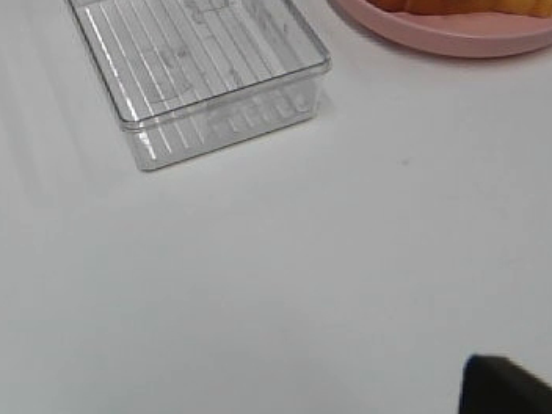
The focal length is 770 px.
From the viewpoint of this photo, point [80, 384] is 15.3 in away.
From the viewpoint of this photo, point [389, 124] is 19.7 in away.
From the viewpoint of this photo, point [411, 275] is 17.0 in away.
From the viewpoint of this photo, point [182, 203] is 18.1 in away.
From the viewpoint of this photo, point [242, 154] is 19.1 in away.
From the viewpoint of this photo, point [493, 303] is 16.6 in away.
